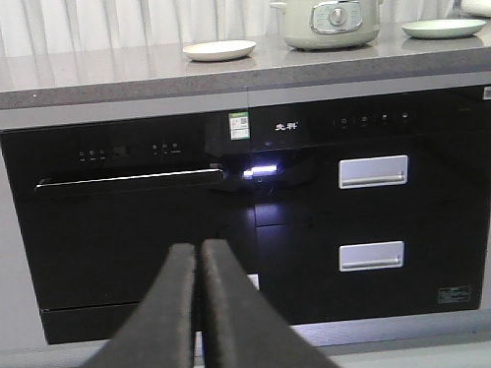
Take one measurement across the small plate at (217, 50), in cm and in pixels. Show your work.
Physical span ≈ 18.6 cm
Endpoints: (183, 50), (252, 50)
Span in the image = 252 - 183 = 69 px
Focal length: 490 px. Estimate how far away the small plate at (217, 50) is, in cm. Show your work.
Depth = focal length * physical span / span in the image = 490 * 18.6 / 69 = 132.1 cm
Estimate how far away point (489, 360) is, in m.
1.296
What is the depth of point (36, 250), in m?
1.239
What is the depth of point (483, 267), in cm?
129.0
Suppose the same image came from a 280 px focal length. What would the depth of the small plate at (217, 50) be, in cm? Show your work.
Depth = focal length * physical span / span in the image = 280 * 18.6 / 69 = 75.5 cm
